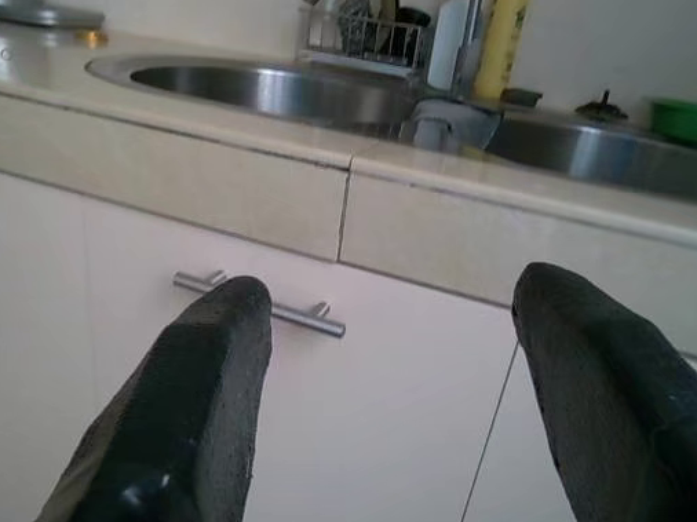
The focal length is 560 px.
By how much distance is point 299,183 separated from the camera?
0.41 m

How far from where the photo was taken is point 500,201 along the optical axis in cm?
36.4

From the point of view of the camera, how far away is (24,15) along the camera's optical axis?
93.1cm

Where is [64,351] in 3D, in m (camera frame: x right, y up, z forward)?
(-0.295, -0.094, 0.582)

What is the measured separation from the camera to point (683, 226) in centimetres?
34.0

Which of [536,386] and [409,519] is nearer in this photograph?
[536,386]

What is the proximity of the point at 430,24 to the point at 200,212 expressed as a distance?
0.58 m

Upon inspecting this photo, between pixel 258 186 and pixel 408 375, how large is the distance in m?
0.19

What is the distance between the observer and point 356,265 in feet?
1.39

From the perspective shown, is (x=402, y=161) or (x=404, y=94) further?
(x=404, y=94)

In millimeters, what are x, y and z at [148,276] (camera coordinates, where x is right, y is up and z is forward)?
(-178, -13, 499)

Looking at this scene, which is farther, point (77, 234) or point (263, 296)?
point (77, 234)

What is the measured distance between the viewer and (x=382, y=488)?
0.50m

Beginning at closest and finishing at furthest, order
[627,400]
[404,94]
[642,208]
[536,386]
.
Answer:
[627,400]
[536,386]
[642,208]
[404,94]

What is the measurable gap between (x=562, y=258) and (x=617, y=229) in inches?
1.47

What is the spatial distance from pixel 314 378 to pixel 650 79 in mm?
694

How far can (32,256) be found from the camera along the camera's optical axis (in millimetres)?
545

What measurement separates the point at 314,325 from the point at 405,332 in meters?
0.07

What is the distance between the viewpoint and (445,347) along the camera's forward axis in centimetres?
42.2

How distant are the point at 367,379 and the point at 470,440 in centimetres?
9.4

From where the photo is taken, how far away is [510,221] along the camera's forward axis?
0.37 metres

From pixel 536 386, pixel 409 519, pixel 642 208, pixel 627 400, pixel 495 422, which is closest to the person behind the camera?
pixel 627 400

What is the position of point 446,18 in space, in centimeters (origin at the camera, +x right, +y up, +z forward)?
(14.5, 35.6, 81.5)
